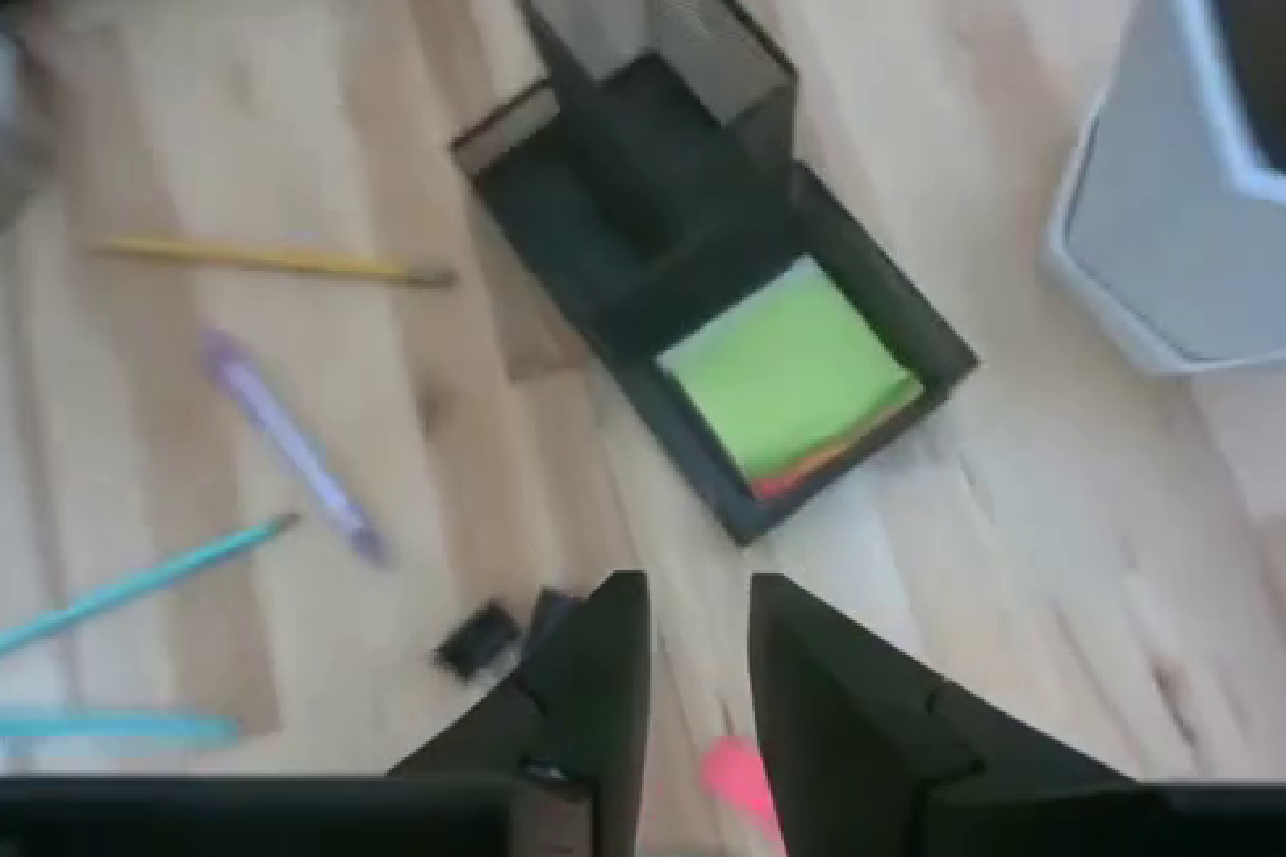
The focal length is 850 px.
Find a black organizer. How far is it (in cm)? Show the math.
Location: (658, 206)
Opposite edges: (564, 309), (791, 147)
Apparent span = sqrt((791 - 564)^2 + (309 - 147)^2) = 279 px
Real span ≈ 11.4 cm
Distance from the camera = focal length * real span / apparent span = 850 * 11.4 / 279 = 34.7 cm
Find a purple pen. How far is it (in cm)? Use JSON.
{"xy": [232, 369], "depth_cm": 39.1}
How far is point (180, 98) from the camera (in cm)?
42.5
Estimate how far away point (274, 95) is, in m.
0.418
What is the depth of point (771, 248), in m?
0.343
